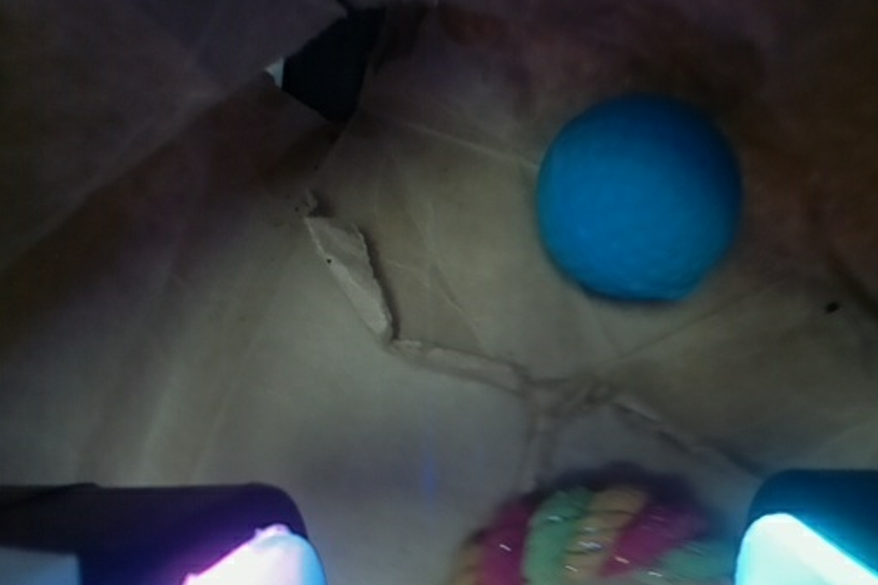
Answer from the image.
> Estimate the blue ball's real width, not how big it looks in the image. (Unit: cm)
~4 cm.
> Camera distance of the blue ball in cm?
~10 cm.
